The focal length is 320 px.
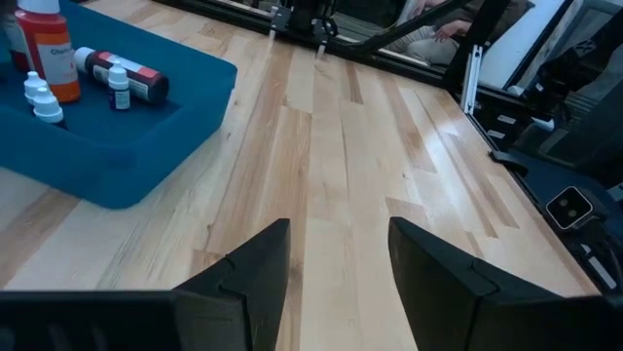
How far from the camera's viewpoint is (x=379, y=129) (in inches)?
18.64

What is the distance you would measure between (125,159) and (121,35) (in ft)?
0.705

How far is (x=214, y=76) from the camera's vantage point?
33.9 cm

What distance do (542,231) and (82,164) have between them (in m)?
0.479

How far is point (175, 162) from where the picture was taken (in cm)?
28.3

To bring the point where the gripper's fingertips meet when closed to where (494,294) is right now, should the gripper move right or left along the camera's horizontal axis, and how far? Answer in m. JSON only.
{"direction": "right", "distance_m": 0.023}

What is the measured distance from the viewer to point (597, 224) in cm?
35.3

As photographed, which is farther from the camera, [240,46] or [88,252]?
[240,46]

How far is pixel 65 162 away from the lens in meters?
0.211

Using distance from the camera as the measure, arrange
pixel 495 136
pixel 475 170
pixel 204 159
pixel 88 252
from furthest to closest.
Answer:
pixel 495 136 > pixel 475 170 > pixel 204 159 > pixel 88 252

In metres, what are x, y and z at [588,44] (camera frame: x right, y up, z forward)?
(0.592, 0.289, 0.673)

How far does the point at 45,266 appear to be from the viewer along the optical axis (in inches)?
7.61

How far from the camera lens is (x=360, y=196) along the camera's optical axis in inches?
13.32

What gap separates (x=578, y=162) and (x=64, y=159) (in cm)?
186.9

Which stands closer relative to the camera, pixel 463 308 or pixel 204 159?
pixel 463 308

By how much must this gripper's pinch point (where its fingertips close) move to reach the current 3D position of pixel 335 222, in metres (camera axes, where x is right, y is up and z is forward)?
(0.010, -0.022, 0.188)

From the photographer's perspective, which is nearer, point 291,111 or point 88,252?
point 88,252

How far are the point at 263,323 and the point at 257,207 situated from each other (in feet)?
0.702

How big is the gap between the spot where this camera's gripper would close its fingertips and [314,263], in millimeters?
153

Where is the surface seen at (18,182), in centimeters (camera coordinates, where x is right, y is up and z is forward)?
(-21.9, -0.3, 23.1)

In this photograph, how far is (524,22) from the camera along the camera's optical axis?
250.3 centimetres

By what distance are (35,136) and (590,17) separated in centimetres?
176.7

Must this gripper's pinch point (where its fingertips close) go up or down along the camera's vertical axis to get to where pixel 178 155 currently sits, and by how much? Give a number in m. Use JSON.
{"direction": "up", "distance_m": 0.040}

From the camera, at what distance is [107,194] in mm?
222

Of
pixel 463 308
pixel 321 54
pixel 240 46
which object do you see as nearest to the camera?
pixel 463 308

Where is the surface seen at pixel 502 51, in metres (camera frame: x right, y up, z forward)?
(1.603, 1.080, 2.651)

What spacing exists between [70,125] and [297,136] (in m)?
0.230
